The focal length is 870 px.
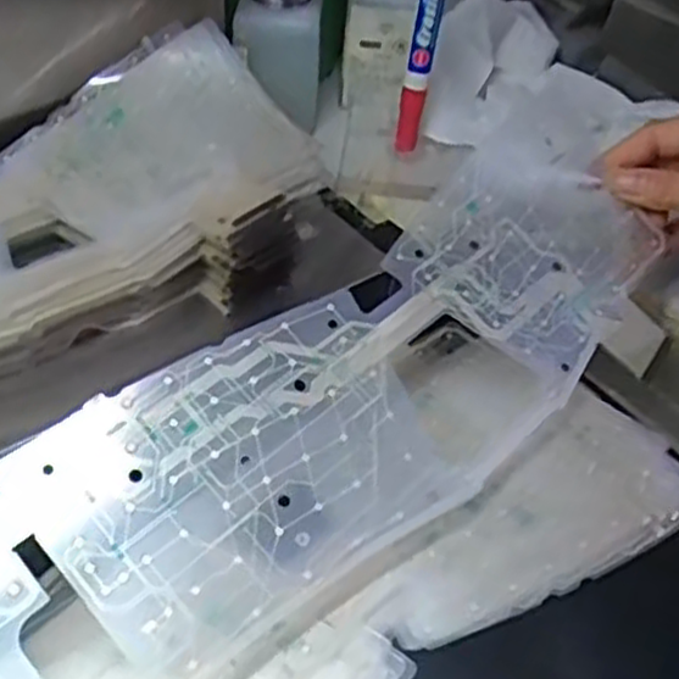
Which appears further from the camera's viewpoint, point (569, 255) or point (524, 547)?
point (569, 255)

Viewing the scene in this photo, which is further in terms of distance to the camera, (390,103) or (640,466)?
(390,103)

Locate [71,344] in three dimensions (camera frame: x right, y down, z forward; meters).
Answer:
(-0.129, 0.002, 0.420)

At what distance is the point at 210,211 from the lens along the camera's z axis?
0.45 m

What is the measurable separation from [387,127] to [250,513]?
0.32 metres

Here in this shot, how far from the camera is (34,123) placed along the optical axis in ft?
1.57

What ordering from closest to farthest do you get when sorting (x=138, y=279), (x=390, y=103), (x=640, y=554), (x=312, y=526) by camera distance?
(x=312, y=526)
(x=640, y=554)
(x=138, y=279)
(x=390, y=103)

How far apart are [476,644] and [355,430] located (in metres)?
0.09

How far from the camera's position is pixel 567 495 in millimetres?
369

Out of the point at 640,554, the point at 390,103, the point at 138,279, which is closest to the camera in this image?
the point at 640,554

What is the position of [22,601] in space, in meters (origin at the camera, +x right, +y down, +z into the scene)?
(-0.101, 0.083, 0.281)

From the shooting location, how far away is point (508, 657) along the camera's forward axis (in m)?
0.33

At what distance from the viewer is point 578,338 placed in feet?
1.30

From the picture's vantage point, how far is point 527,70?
0.59 metres

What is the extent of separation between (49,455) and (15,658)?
0.07 metres

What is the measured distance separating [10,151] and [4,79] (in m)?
0.04

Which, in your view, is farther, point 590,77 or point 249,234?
point 590,77

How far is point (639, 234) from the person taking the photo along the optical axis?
432 mm

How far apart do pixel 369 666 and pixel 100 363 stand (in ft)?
0.65

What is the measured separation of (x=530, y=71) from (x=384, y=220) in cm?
17.0

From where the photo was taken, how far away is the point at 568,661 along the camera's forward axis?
12.87 inches

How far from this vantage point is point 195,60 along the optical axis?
49.5 cm

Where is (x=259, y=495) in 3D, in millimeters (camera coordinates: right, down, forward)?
(-30, 57, 323)
